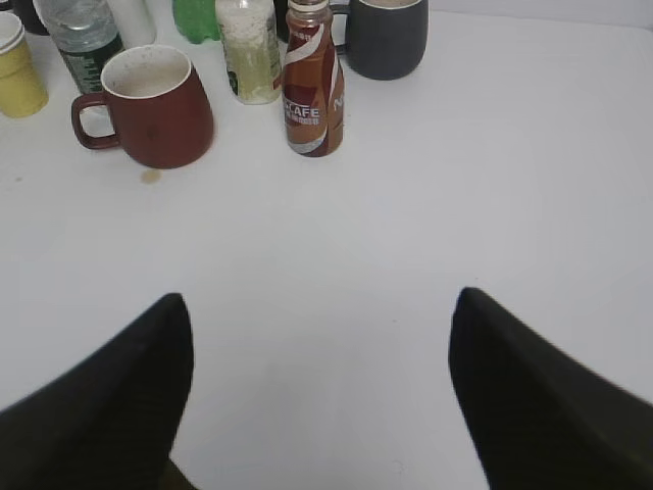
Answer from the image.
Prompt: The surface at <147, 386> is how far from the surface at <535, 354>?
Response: 7.0 centimeters

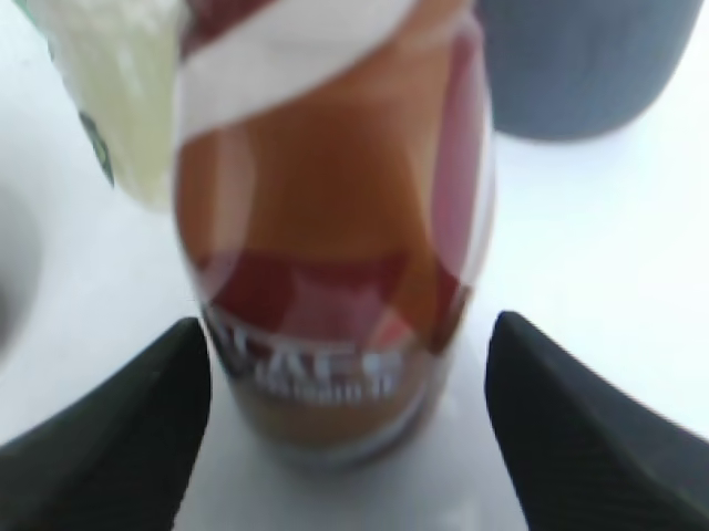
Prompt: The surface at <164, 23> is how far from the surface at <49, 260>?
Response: 8.9 centimeters

